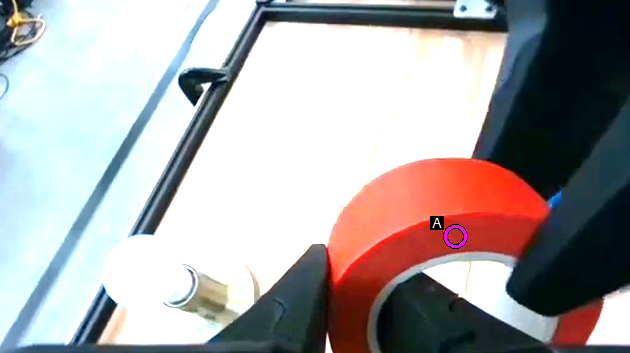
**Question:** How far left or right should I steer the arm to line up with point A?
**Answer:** Just about 18mm right.

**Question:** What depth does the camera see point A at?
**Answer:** Around 79mm.

